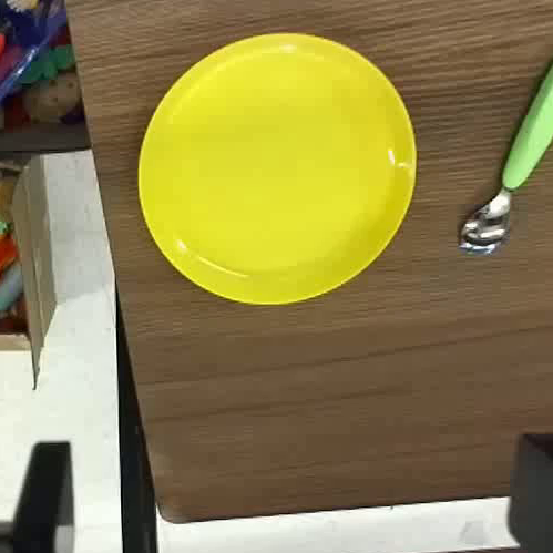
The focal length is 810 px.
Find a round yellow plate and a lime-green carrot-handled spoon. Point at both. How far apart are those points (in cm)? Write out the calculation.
Round yellow plate: pixel (280, 143), depth ≈ 55.8 cm
Lime-green carrot-handled spoon: pixel (488, 224), depth ≈ 56.8 cm
Difference across the image ≈ 15.6 cm
Depth difference = 56.8 − 55.8 = 1.0 cm
Straight-line distance = √(difference across the image² + depth difference²) = √(15.6² + 1.0²) = 15.6 cm
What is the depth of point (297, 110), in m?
0.547
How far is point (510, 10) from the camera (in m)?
0.507
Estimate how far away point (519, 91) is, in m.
0.530
